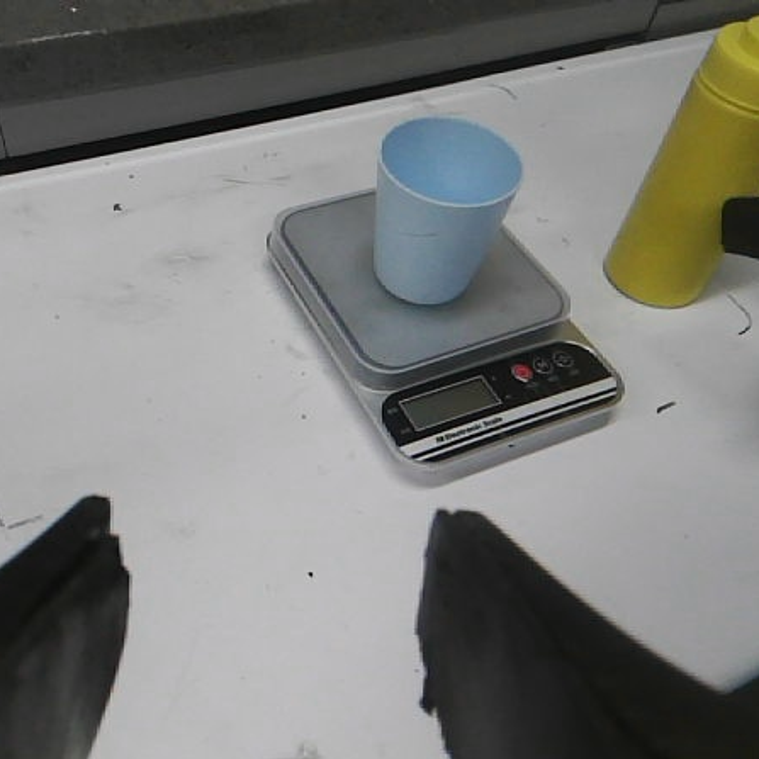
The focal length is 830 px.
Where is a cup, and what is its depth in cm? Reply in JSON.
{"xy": [447, 170], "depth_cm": 46.5}
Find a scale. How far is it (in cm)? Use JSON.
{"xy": [469, 382], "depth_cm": 46.4}
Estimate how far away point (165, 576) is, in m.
0.400
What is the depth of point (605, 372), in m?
0.478
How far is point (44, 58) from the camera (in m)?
0.540
